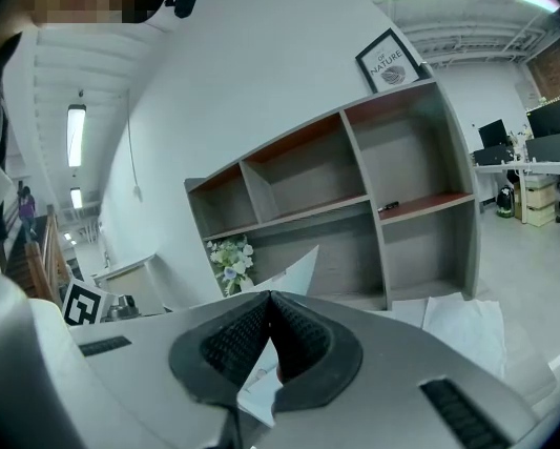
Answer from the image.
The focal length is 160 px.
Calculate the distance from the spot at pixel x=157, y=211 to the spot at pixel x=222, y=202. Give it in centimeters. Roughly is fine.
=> around 75 centimeters
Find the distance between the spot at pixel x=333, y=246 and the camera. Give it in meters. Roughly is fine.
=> around 0.53 meters
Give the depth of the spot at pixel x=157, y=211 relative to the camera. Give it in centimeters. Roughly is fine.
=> around 102 centimeters
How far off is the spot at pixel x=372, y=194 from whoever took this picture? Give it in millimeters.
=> around 326 millimeters
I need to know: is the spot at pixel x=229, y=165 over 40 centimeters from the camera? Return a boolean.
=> true
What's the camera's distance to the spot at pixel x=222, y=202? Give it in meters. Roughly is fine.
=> around 0.69 meters
